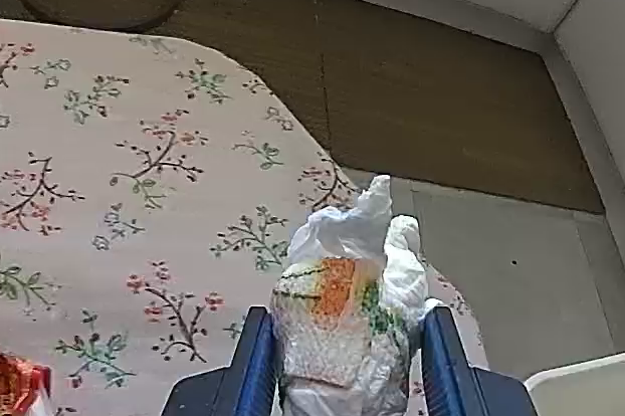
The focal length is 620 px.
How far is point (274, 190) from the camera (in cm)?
41.6
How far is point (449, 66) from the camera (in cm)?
105.7
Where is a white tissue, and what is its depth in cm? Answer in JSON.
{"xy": [345, 320], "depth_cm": 11.1}
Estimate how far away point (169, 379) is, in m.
0.307
